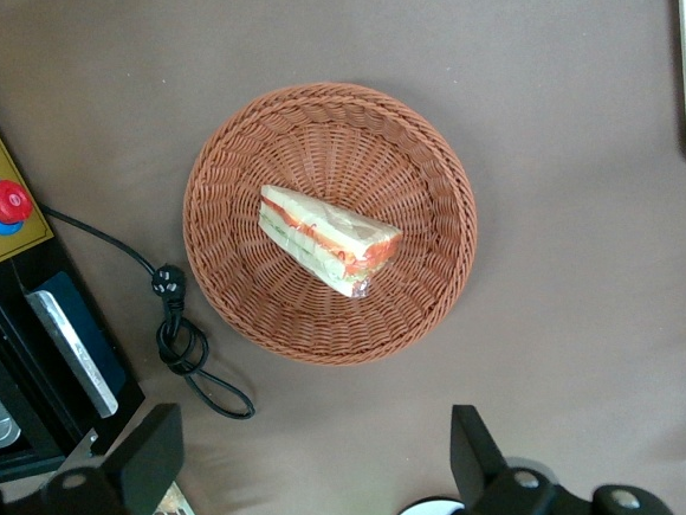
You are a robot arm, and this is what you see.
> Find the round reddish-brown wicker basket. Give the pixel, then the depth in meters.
227,187, 0.477 m
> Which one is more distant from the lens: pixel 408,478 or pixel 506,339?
The more distant is pixel 408,478.
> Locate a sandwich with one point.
328,237
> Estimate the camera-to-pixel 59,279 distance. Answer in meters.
The camera is 0.503 m from pixel 59,279.
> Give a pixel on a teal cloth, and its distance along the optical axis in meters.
I'd need a view that shows the teal cloth, and this one doesn't.
